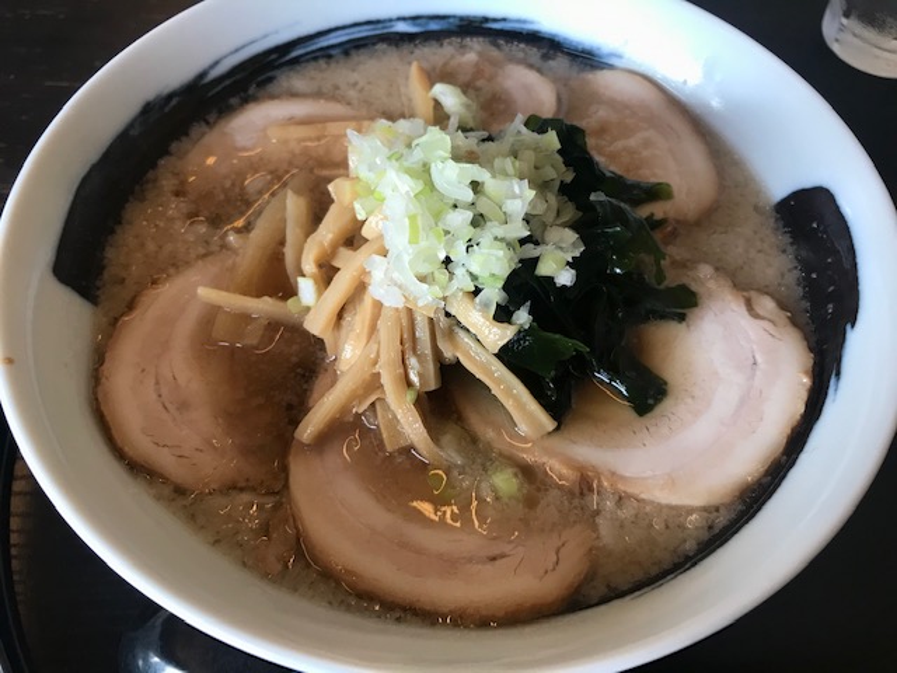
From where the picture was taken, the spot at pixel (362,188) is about 0.313 meters away.
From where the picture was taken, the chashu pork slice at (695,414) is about 0.322 meters away.
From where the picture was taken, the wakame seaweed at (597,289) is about 0.321 meters away.
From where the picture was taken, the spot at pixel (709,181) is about 0.361 meters away.
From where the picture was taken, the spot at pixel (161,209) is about 0.350 meters away.
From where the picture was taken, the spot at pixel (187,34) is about 0.347 meters away.
